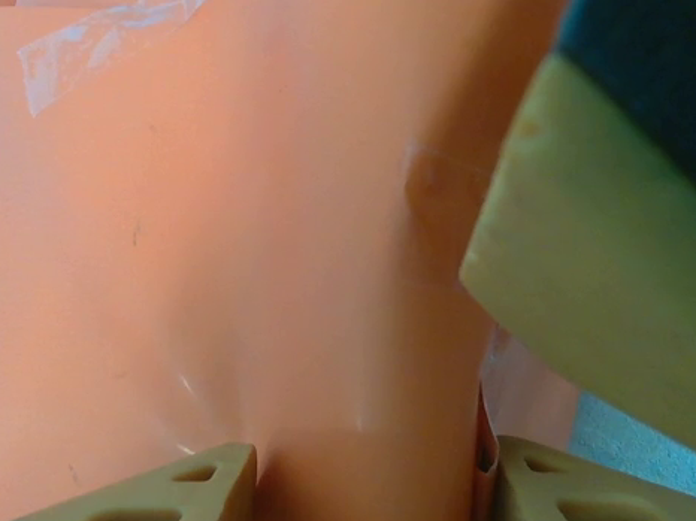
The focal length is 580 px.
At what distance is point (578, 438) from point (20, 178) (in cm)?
14.1

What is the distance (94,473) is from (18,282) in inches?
1.84

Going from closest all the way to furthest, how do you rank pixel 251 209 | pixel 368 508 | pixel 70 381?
pixel 368 508
pixel 251 209
pixel 70 381

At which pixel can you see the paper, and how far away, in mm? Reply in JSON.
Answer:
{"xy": [236, 197], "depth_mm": 102}

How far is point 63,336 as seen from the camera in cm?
12.1

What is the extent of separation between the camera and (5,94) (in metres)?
0.139

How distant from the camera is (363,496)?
0.078m

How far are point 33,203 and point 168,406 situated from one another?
0.059 metres

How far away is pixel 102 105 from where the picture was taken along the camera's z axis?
0.122m

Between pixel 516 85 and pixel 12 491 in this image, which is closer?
pixel 516 85

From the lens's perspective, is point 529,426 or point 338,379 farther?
point 529,426

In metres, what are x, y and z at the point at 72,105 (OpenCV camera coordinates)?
(-0.060, -0.034, 0.127)

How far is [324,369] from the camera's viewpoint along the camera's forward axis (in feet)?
0.270

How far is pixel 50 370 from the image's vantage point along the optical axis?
4.81 inches

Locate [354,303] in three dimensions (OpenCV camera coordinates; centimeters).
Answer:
(0.1, 0.6, 8.0)

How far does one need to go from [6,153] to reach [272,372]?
0.092 meters

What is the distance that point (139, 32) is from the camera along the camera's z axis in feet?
0.395

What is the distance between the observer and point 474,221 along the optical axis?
0.257ft
